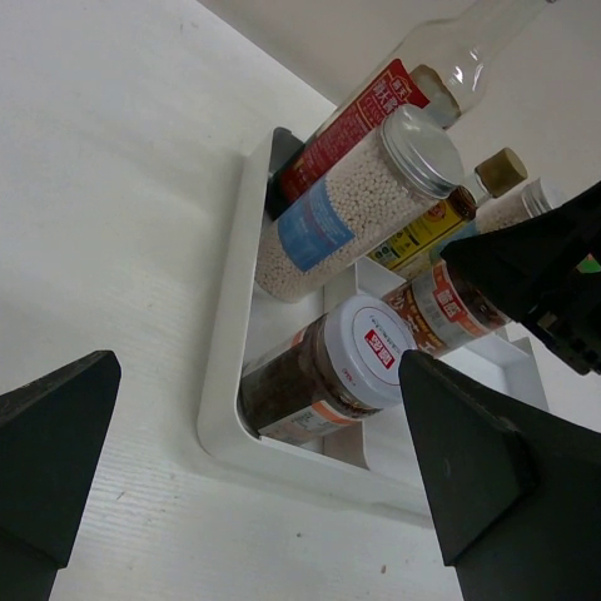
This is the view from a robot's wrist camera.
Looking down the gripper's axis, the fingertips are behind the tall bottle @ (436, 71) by 21.4 cm.
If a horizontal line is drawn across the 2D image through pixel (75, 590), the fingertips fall above it.
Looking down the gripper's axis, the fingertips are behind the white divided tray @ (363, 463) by 3.2 cm.
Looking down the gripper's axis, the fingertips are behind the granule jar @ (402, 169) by 14.5 cm.
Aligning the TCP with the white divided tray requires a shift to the right.
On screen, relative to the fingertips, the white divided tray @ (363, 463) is lower.
